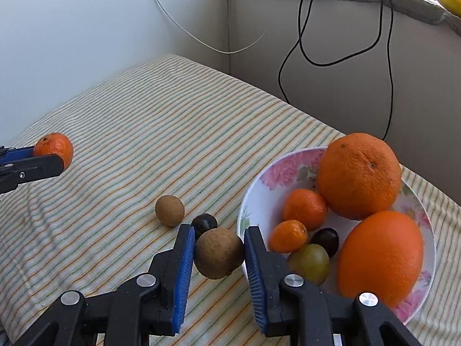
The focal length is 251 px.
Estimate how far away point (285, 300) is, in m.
0.07
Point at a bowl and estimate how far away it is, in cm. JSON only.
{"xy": [258, 184], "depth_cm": 20.2}
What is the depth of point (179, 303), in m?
0.07
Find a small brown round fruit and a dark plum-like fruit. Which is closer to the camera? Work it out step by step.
Small brown round fruit: pixel (218, 252), depth: about 10.8 cm
Dark plum-like fruit: pixel (203, 223), depth: about 19.3 cm
Depths: 10.8 < 19.3
Closer: small brown round fruit
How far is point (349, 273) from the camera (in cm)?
13.4
